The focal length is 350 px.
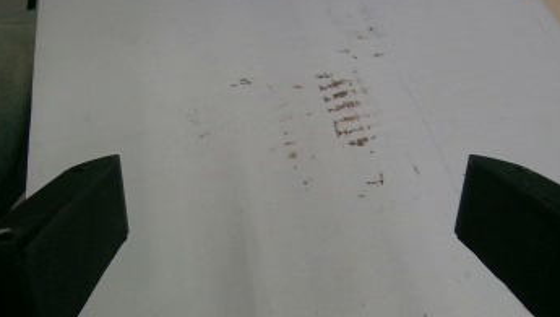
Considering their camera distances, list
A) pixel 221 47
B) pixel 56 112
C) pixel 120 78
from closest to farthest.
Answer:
pixel 56 112
pixel 120 78
pixel 221 47

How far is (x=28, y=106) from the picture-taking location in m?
0.40

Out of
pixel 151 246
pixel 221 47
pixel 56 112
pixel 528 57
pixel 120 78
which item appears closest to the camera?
pixel 151 246

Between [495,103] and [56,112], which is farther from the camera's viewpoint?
[495,103]

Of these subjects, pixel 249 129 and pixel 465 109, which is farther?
pixel 465 109

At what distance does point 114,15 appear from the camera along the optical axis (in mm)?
297

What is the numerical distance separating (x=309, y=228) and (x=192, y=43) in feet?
0.60

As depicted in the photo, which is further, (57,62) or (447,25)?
(447,25)

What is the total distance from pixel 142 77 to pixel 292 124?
126mm

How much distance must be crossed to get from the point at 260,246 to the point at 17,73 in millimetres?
374

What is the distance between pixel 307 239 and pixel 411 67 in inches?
7.32

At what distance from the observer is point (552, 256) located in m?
0.07

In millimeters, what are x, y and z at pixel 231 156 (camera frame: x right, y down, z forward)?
(-36, -1, 257)

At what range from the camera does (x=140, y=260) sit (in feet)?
0.71

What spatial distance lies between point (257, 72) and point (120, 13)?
134 millimetres

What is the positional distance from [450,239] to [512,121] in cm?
13.1

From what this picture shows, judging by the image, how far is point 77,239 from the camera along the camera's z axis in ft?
0.23

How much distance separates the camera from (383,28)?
33.7 centimetres

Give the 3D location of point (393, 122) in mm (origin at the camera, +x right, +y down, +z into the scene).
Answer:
(91, -29, 291)

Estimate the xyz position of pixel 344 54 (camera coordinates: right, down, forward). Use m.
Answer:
(0.057, -0.093, 0.315)

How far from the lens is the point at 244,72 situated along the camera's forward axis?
29.1cm

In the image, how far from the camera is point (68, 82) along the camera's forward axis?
0.863 ft

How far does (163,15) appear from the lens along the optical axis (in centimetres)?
30.4
